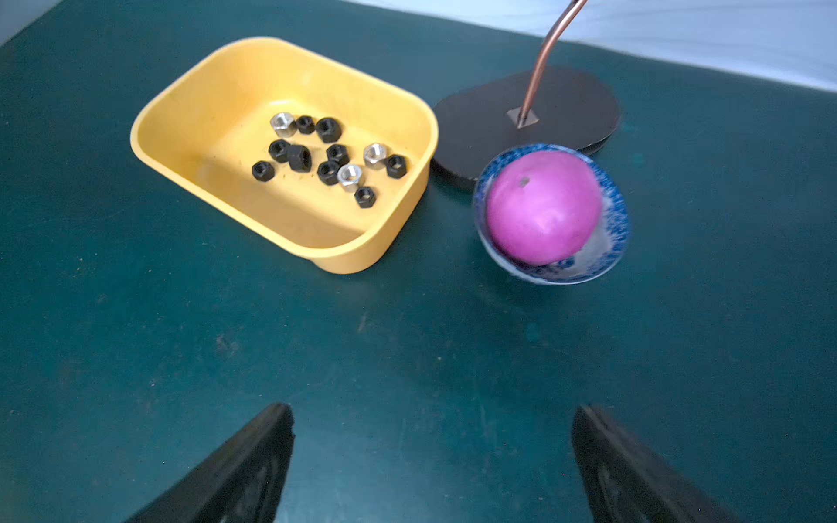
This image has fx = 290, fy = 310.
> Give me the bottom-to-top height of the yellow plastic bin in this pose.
68 millimeters.
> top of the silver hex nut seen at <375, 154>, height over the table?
16 millimeters.
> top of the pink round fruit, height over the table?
86 millimeters.
